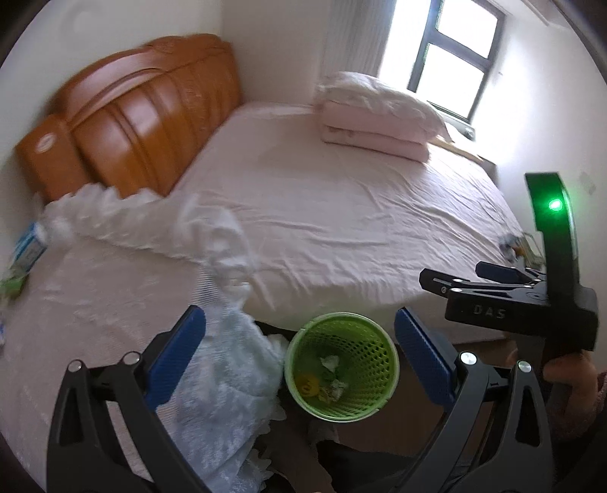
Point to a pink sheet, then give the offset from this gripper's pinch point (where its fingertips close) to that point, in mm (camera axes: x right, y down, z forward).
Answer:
(342, 212), offset (153, -156, 686)

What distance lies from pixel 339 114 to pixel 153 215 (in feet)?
3.328

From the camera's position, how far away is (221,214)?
30.3 cm

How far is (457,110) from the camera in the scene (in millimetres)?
1898

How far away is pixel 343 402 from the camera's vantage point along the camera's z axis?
0.581 meters

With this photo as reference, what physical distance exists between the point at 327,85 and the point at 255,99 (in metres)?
0.768

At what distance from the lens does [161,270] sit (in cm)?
24.6

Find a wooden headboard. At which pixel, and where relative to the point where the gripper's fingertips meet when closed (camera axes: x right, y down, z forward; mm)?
(144, 114), offset (-508, -472, 424)

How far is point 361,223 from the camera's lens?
79.4 centimetres

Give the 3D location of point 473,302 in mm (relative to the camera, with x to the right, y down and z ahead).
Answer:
(113, 36, 118)

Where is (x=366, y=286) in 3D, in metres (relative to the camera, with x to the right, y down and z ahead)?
(0.189, 0.110, 0.630)

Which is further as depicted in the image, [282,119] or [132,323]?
[282,119]

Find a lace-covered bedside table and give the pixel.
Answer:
(95, 296)

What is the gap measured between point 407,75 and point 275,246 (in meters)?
2.293

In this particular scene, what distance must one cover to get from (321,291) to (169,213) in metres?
0.447

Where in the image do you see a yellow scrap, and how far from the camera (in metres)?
(305, 383), 0.634 metres

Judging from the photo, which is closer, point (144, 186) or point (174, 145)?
point (144, 186)

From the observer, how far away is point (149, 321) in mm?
208

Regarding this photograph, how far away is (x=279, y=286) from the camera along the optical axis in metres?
0.620

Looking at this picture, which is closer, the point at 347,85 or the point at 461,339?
the point at 461,339

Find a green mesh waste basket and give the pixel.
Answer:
(379, 355)

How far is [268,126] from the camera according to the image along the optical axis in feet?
3.901
